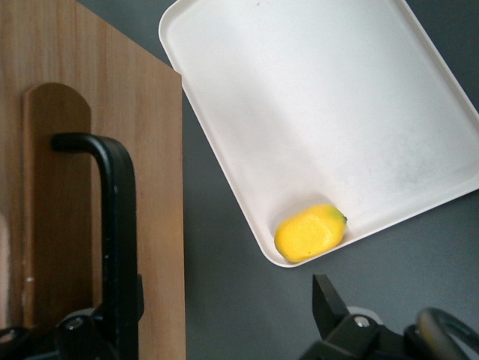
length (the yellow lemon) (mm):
80
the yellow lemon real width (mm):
48
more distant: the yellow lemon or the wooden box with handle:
yellow lemon
